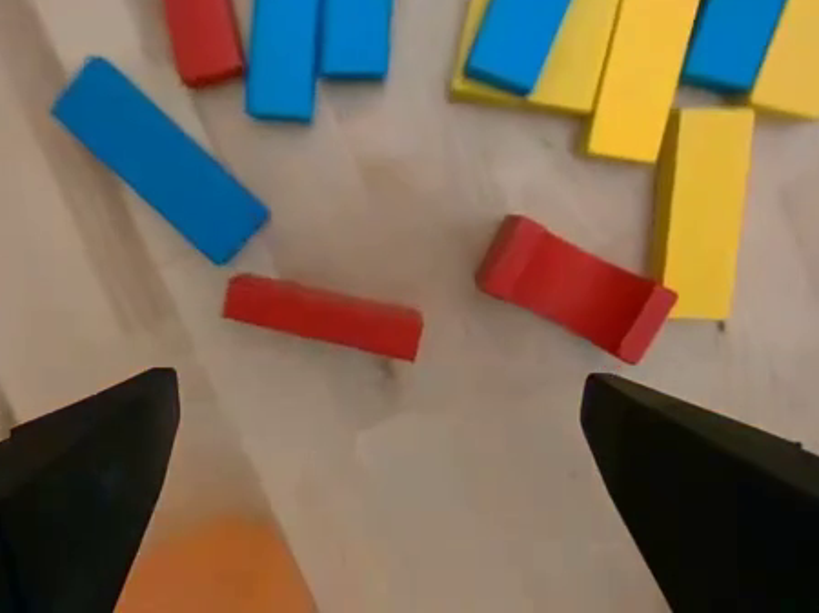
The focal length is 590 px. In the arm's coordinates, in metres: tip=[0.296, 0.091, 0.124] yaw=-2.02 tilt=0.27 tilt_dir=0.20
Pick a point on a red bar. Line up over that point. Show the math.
Red bar: at (323, 315)
Spot straight below the gripper: (412, 286)
Gap right in the picture: about -0.033 m
Gap up in the picture: about -0.008 m
Picture right, in the arm's axes = (cos(yaw), sin(yaw)) = (cos(-2.02), sin(-2.02)) = (-0.434, -0.901)
Picture up, in the arm's axes = (-sin(yaw), cos(yaw)) = (0.901, -0.434)
Move = gap right * picture right + gap up * picture up = -0.033 * (-0.434, -0.901) + (-0.008) * (0.901, -0.434) = (0.007, 0.033) m
New position = tip + move = (0.296, 0.091) + (0.007, 0.033) = (0.303, 0.124) m
Length of the move = sqrt(0.007^2 + 0.033^2) = 0.034 m
Lined up before moving (within 0.02 m)? 0.034 >= 0.02, so no
